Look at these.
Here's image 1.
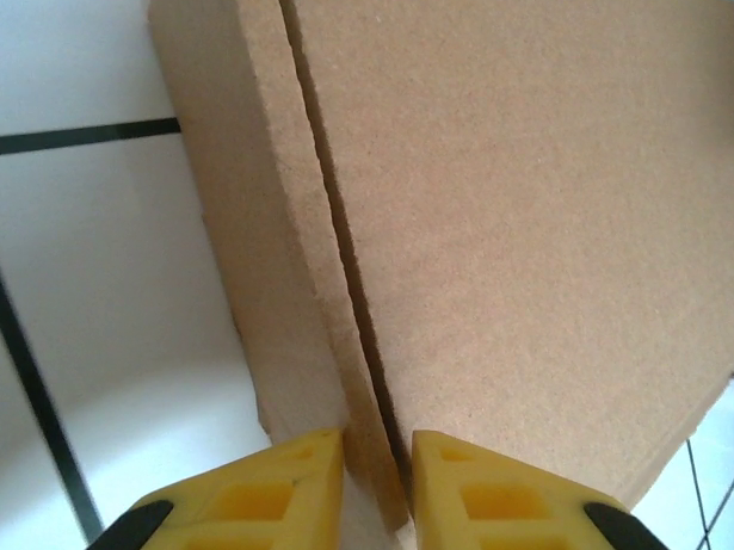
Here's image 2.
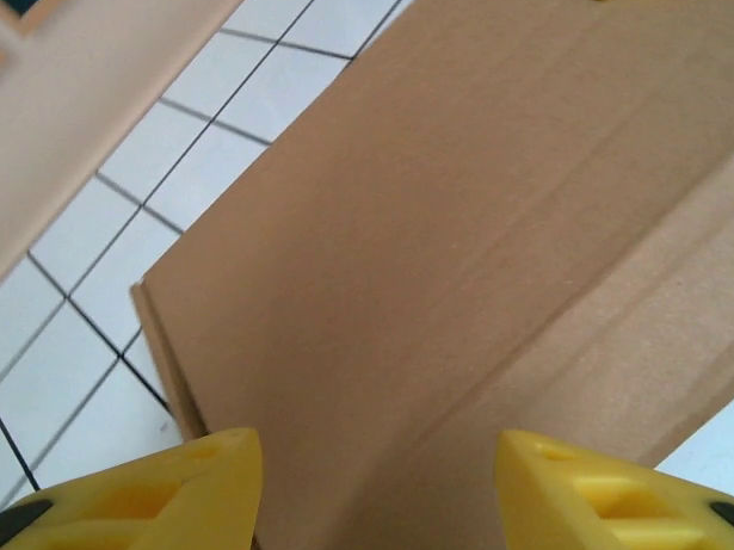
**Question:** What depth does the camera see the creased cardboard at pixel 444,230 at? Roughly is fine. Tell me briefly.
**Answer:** 17 centimetres or so.

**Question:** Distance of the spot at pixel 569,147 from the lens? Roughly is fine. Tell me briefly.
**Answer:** About 16 centimetres from the camera.

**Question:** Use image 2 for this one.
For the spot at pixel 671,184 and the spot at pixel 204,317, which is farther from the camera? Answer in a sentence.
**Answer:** The spot at pixel 204,317 is further.

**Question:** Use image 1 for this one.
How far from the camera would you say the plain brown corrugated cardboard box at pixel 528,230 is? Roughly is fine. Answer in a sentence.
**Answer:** That's 13 centimetres.

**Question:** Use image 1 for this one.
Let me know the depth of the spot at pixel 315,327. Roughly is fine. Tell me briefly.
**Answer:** Roughly 9 centimetres.

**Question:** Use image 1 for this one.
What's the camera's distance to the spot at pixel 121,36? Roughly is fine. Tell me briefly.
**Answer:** Maybe 11 centimetres.

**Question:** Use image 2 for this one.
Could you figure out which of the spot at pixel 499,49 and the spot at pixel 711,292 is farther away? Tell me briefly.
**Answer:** The spot at pixel 499,49, I'd say.

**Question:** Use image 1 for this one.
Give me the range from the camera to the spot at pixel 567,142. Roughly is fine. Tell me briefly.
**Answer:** 14 centimetres or so.

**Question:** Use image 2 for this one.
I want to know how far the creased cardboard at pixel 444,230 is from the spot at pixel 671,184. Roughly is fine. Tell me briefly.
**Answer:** Estimated: 7 centimetres.

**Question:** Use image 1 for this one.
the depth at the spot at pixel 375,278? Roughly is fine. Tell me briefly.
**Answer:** 10 centimetres or so.

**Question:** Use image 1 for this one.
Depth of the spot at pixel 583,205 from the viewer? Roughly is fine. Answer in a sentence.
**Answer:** That's 15 centimetres.

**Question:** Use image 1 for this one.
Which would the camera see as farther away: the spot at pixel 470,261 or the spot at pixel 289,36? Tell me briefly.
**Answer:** The spot at pixel 470,261, by depth.

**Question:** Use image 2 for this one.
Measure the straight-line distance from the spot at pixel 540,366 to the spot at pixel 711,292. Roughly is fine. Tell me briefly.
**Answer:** Around 5 centimetres.

